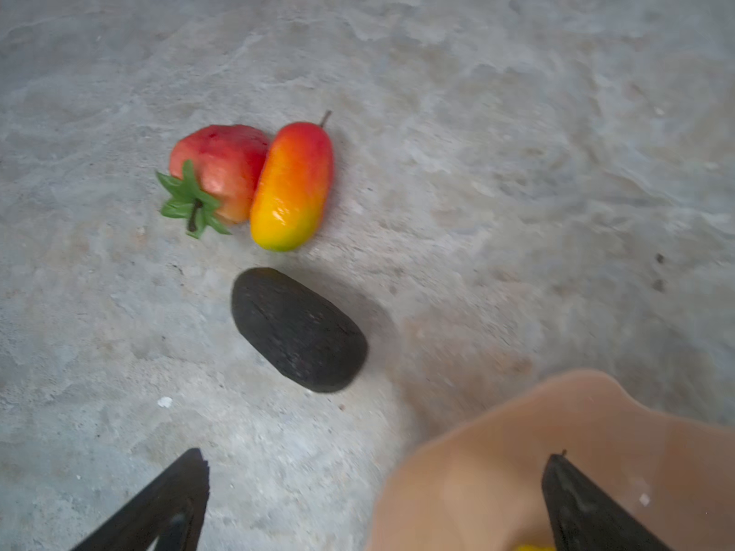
**What tool-frame translation puts the tip on the strawberry located at (x=217, y=159) (centimetres)? Tell me briefly.**
10.9cm left, 6.6cm up and 15.7cm forward in the hand's frame.

**how far the mango located at (x=297, y=171) from gripper fingers
In centimetres, please. Tell me briefly.**
The mango located at (x=297, y=171) is 17.4cm away.

**What is the lateral distance, with direction, from the gripper tips to the black speckled oval avocado located at (x=300, y=331) (centimetres)? Tell me briefly.**
Probably 5.0cm left.

**Find the depth of the black speckled oval avocado located at (x=300, y=331). In centimetres, please. Tell me briefly.**
Approximately 18.4cm.

